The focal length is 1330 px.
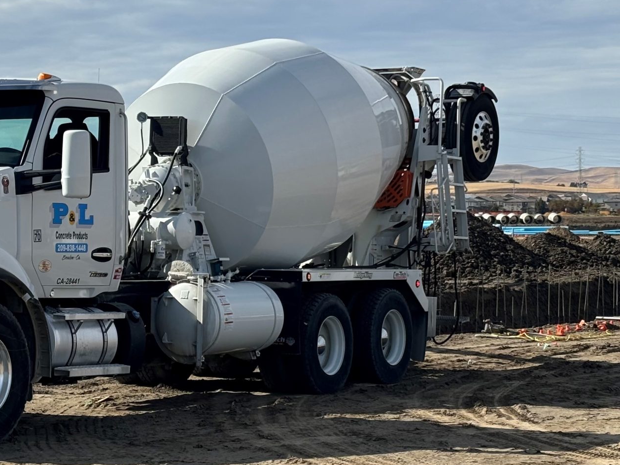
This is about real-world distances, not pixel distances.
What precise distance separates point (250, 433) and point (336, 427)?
0.94 m

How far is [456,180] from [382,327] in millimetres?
2779

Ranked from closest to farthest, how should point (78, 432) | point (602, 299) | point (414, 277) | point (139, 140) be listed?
point (78, 432), point (139, 140), point (414, 277), point (602, 299)

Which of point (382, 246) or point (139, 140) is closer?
point (139, 140)

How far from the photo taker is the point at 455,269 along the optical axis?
2148 cm

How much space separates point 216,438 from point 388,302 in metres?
5.25

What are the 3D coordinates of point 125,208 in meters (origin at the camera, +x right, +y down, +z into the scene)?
(-1.85, -0.24, 13.26)

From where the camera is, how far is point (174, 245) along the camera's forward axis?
47.5 ft

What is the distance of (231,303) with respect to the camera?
1439 cm

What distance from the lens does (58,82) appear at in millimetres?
12407

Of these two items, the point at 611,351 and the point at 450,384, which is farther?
the point at 611,351

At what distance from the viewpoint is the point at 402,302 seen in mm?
17583

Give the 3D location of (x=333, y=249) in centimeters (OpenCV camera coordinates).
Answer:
(30, 21, 1740)

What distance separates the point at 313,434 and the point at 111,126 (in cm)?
358

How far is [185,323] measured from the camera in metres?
14.1

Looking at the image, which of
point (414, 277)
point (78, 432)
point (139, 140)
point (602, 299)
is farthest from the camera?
point (602, 299)

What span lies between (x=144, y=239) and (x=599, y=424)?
5140 mm

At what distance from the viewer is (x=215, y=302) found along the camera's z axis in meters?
14.1

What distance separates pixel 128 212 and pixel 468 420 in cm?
419

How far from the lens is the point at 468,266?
35.4 meters

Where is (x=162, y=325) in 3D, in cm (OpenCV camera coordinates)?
(-158, 100, 1422)

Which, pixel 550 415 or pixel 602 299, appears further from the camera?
pixel 602 299

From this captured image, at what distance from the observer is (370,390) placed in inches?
646
